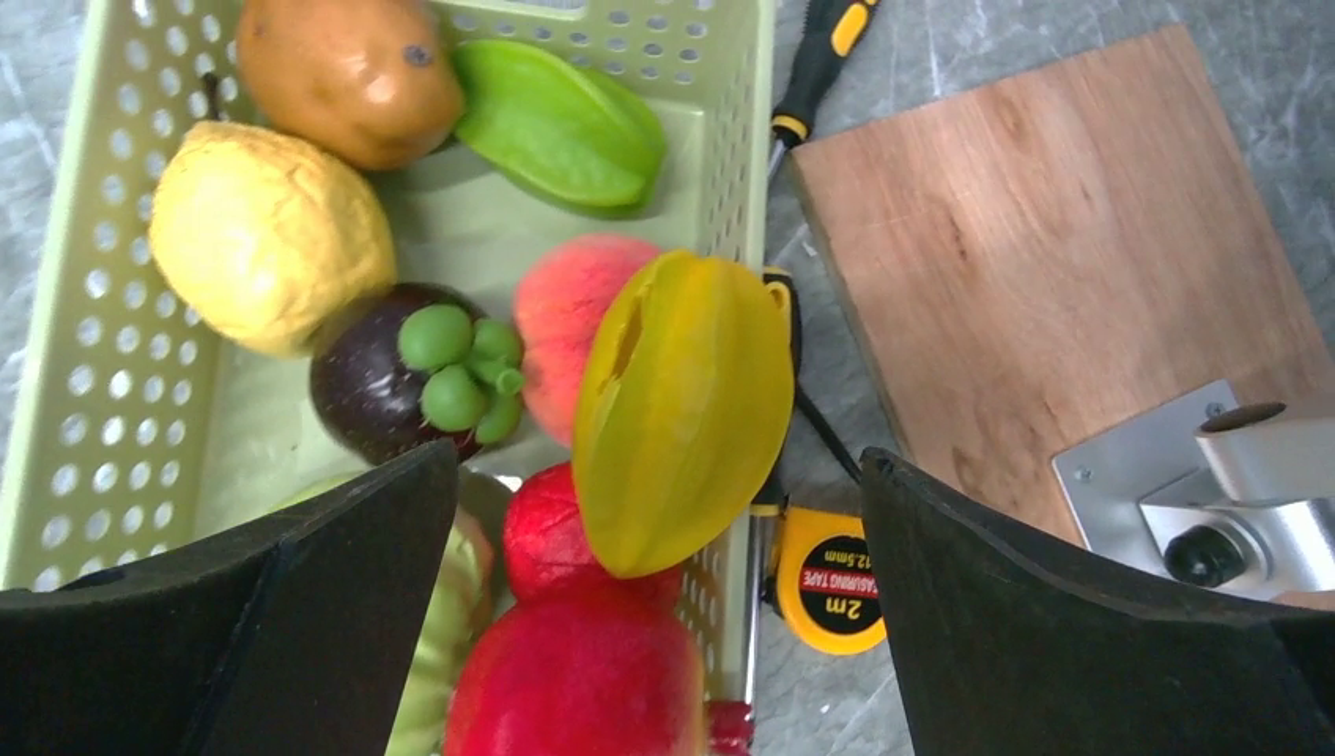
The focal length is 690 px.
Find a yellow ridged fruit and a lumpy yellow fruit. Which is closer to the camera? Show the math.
Yellow ridged fruit: at (684, 410), depth ~ 17.9 cm
Lumpy yellow fruit: at (271, 244), depth ~ 21.0 cm
Depths: 17.9 < 21.0
Closer: yellow ridged fruit
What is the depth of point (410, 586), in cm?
12.5
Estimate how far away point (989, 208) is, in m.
0.314
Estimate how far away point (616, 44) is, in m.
0.269
